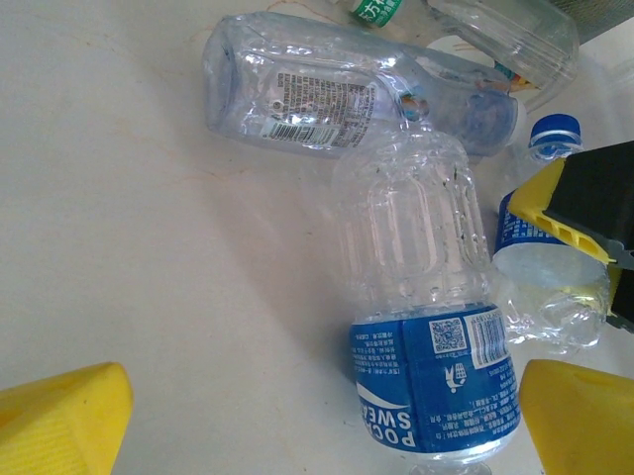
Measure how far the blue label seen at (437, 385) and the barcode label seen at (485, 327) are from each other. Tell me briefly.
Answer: Somewhere around 2.8cm.
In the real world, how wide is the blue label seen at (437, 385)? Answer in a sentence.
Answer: I'd put it at 5.9cm.
